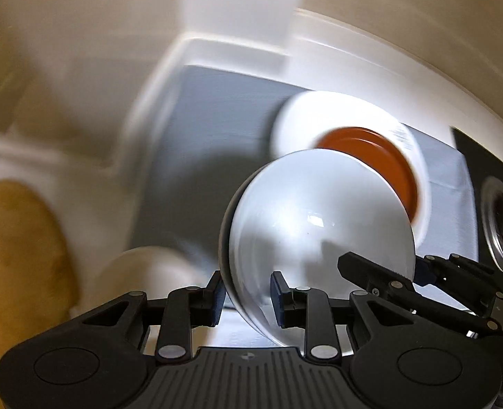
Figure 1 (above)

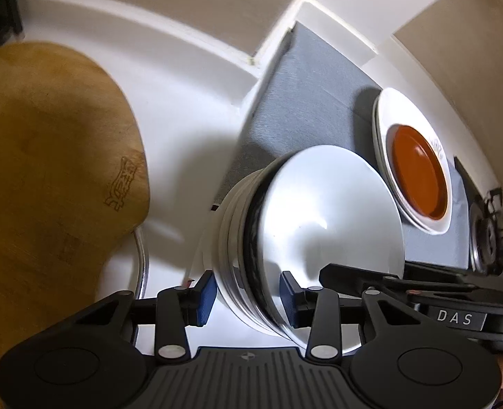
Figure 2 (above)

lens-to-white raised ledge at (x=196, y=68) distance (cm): 19
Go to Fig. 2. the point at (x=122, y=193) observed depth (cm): 16
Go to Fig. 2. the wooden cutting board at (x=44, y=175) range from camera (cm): 14
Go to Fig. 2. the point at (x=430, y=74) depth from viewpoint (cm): 42
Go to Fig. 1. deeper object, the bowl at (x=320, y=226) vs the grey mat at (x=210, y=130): grey mat
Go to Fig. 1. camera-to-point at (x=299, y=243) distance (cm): 16
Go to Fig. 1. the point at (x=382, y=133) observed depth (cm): 30
